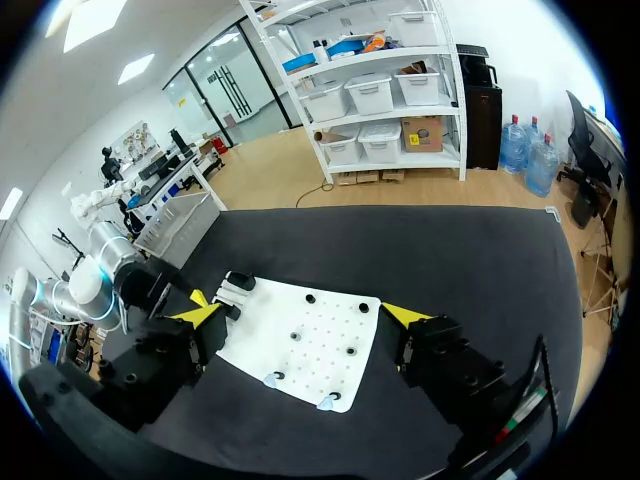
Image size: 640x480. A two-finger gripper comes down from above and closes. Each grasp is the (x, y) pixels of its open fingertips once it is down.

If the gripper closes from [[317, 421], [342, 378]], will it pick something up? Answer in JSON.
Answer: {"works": true}

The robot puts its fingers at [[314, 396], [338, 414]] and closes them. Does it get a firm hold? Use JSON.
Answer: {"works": true}

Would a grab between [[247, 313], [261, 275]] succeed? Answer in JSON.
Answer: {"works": false, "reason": "blocked"}

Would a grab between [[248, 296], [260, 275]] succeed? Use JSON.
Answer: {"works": true}

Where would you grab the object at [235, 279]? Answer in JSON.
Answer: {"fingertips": [[238, 302], [250, 267]]}

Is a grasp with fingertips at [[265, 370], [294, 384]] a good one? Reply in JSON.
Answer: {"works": true}

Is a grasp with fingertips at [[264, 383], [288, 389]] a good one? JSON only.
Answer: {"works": true}

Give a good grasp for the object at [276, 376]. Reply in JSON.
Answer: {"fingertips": [[268, 369], [286, 390]]}

